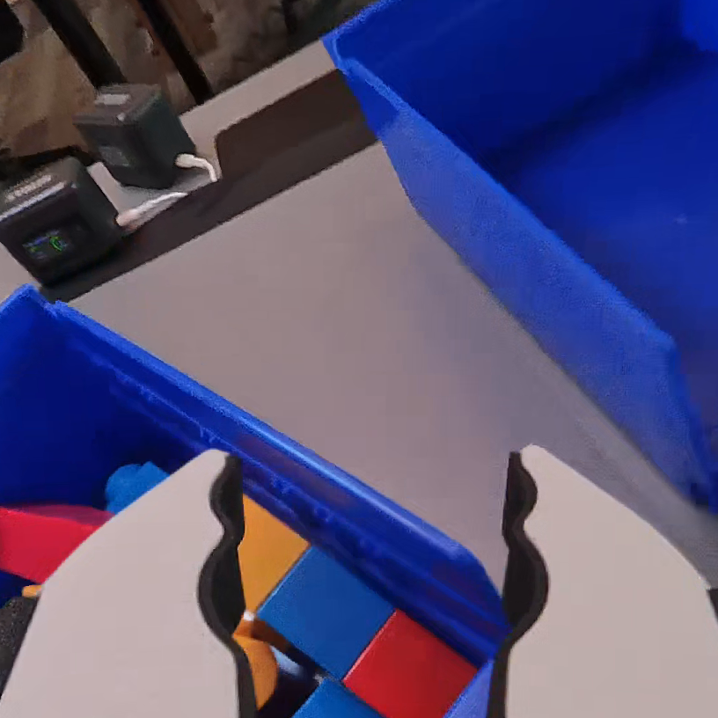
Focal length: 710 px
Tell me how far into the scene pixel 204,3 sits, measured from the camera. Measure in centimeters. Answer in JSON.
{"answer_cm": 309.0}

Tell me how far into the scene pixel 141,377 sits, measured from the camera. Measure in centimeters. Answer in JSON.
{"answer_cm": 30.0}

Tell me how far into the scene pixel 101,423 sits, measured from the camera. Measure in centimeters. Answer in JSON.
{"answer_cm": 38.8}

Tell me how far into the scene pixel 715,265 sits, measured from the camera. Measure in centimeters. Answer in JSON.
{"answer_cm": 33.6}

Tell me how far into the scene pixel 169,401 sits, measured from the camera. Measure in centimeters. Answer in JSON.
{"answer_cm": 29.7}

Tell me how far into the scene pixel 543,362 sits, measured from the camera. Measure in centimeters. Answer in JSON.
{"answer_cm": 33.8}

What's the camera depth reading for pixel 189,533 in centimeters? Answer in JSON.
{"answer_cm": 10.0}

